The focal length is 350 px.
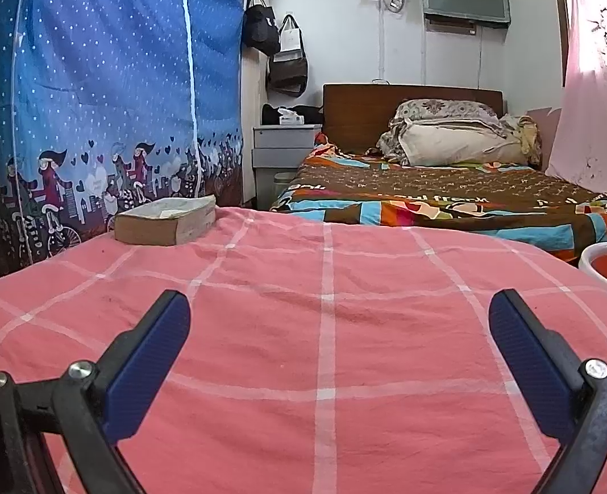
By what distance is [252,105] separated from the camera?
2.145 m

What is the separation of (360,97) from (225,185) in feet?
4.416

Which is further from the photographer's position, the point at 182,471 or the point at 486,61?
the point at 486,61

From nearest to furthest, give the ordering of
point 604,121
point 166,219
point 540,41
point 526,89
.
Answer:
point 166,219 < point 604,121 < point 540,41 < point 526,89

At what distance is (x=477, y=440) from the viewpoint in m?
0.125

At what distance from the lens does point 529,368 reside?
2.87 inches

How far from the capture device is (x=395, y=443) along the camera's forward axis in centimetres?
13.4

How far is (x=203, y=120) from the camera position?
1.316m

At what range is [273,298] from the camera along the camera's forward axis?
0.843 feet

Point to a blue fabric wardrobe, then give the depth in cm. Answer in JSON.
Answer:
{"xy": [103, 61], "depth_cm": 69.4}

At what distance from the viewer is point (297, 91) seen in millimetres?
2480

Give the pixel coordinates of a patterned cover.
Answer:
(455, 197)

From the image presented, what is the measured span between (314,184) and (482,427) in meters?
1.194

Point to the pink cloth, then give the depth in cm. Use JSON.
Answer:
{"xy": [325, 345], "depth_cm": 20.6}

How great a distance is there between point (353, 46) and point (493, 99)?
117.7 cm

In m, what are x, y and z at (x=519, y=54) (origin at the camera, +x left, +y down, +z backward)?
(-1.583, -1.372, -1.912)

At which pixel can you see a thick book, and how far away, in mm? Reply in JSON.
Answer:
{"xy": [165, 219], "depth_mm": 360}

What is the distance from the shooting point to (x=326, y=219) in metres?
0.698

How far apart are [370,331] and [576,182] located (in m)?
1.717

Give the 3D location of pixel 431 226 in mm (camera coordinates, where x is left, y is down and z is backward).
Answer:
(-267, -40, -700)

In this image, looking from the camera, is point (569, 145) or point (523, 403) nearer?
point (523, 403)
